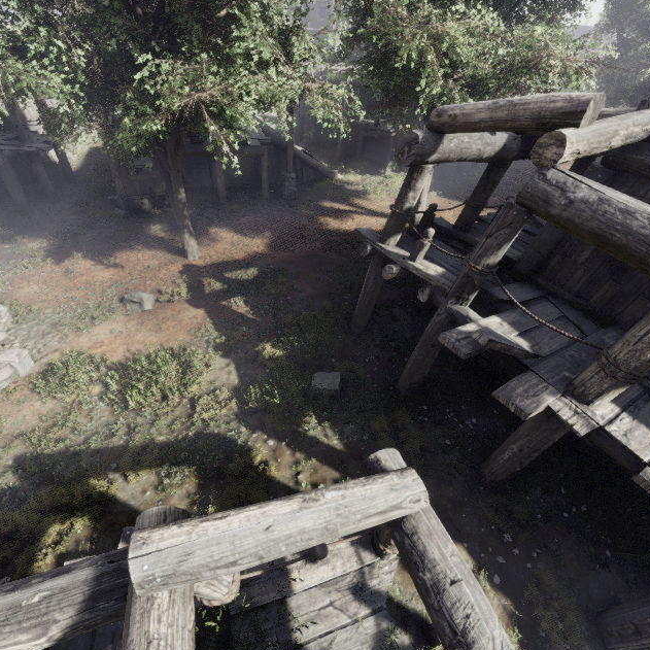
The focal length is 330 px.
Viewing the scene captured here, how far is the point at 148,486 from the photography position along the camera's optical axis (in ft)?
19.4

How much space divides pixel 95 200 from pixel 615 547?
21.6 m

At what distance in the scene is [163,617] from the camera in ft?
7.22

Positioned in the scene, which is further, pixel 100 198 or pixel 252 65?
pixel 100 198

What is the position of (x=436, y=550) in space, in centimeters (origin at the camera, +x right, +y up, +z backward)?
(104, -211, -309)

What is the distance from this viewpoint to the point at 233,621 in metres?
4.11

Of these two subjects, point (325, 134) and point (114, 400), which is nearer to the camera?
point (114, 400)

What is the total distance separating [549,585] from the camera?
488cm

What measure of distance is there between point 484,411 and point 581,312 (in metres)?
2.76

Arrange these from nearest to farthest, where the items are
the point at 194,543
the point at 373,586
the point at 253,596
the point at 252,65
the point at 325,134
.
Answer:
the point at 194,543
the point at 253,596
the point at 373,586
the point at 252,65
the point at 325,134

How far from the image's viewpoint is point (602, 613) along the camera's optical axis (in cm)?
475

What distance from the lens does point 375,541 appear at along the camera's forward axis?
4485mm

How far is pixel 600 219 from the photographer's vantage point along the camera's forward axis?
377cm

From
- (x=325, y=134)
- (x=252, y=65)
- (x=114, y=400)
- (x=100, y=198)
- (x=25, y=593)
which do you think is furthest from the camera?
(x=325, y=134)

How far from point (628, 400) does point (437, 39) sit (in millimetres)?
7502

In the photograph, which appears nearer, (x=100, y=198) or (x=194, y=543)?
(x=194, y=543)

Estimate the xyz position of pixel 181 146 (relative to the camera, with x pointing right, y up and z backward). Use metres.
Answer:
(-4.21, 5.25, -9.70)

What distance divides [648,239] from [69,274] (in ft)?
46.1

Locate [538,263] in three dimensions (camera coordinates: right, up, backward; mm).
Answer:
(4225, 1227, -6516)

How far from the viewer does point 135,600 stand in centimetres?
227

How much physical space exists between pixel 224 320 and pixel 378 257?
191 inches

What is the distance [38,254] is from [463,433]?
14895 millimetres

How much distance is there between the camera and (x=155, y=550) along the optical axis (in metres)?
2.23
